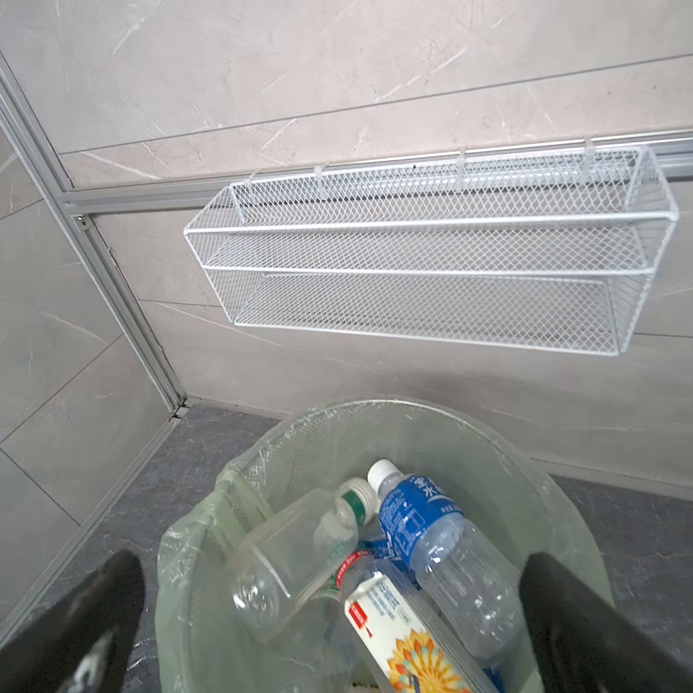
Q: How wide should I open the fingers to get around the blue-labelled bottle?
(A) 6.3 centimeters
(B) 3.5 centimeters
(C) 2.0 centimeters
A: (A)
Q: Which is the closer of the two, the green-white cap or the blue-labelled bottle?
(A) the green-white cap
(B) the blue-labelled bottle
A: (B)
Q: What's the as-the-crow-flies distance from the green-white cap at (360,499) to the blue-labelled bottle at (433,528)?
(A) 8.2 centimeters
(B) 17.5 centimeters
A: (A)
